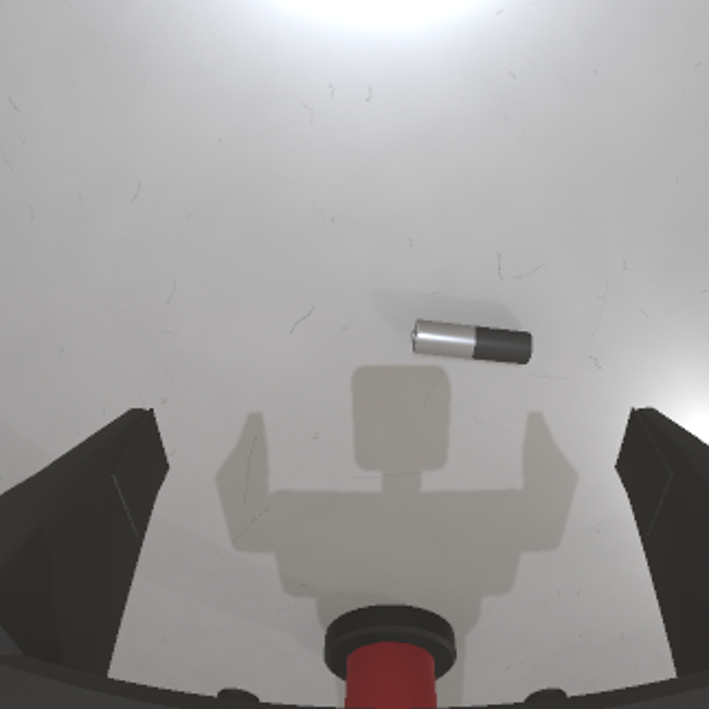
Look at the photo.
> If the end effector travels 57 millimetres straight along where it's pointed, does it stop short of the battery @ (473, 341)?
Yes.
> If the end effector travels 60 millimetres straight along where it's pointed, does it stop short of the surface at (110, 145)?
Yes.
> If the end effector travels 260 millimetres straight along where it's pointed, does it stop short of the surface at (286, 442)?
No.
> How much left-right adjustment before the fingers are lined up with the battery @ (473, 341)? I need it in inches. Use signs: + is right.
+1.3
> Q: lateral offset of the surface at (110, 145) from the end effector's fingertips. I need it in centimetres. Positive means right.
-11.7
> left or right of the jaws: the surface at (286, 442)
left
